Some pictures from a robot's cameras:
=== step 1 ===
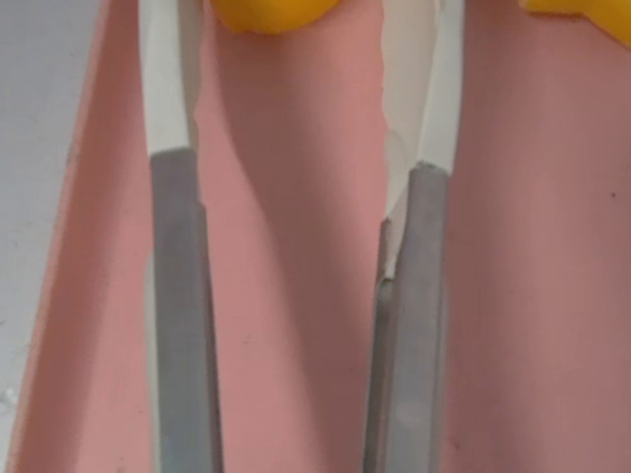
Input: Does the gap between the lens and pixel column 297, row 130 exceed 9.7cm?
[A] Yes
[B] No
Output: A
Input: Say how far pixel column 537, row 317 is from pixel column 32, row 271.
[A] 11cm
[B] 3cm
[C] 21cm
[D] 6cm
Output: A
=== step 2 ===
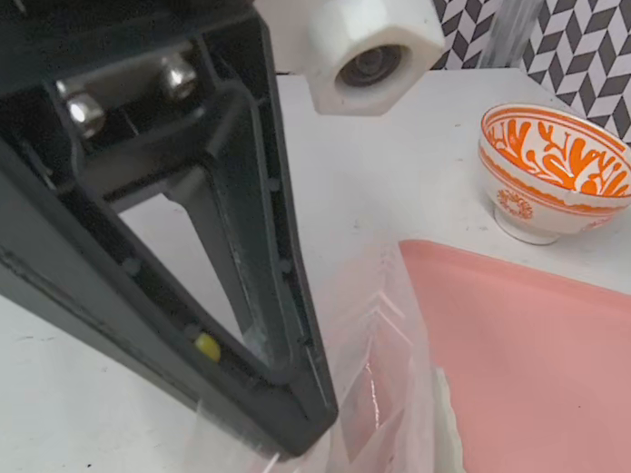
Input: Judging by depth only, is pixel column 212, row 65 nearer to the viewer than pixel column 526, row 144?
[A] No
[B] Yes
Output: B
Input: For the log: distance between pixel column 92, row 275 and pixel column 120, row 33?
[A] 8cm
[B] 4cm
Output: B
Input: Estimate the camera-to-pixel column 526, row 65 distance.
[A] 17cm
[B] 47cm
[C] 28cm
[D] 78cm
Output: D
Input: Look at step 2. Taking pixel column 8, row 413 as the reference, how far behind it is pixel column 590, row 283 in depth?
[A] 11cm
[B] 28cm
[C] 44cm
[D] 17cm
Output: D
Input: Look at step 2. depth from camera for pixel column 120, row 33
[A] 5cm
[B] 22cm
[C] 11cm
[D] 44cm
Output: C
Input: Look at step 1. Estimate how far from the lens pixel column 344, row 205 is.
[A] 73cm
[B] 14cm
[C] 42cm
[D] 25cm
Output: B
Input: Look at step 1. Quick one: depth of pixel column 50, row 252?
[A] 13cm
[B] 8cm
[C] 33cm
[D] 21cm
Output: A
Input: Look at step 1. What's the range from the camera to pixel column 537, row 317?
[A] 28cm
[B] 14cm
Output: B
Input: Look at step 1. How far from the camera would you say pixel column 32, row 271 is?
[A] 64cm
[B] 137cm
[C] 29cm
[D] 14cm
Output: D
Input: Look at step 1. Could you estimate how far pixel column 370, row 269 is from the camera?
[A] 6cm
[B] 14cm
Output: B
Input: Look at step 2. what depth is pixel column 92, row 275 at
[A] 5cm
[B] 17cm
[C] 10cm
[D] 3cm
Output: C
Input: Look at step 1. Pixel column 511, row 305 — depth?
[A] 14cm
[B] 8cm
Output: A
